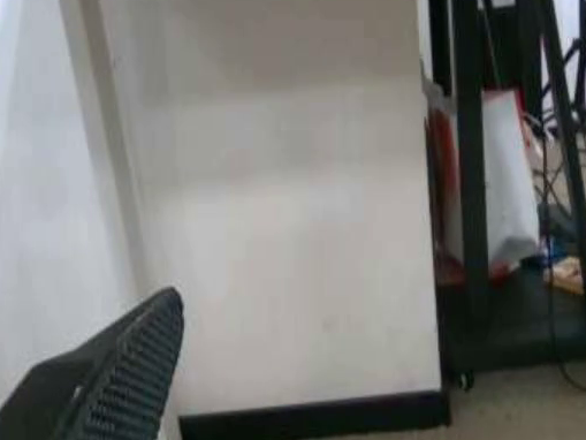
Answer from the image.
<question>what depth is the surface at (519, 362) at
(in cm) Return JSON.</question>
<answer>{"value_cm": 91.0}</answer>
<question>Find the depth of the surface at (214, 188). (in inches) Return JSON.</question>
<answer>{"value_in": 34.2}</answer>
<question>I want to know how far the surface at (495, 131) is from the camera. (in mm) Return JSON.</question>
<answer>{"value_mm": 1007}</answer>
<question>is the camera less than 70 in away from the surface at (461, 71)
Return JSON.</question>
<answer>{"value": true}</answer>
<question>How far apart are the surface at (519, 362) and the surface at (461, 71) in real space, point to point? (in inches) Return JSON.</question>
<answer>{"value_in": 14.9}</answer>
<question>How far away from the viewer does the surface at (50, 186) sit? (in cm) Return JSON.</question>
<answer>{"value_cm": 92.0}</answer>
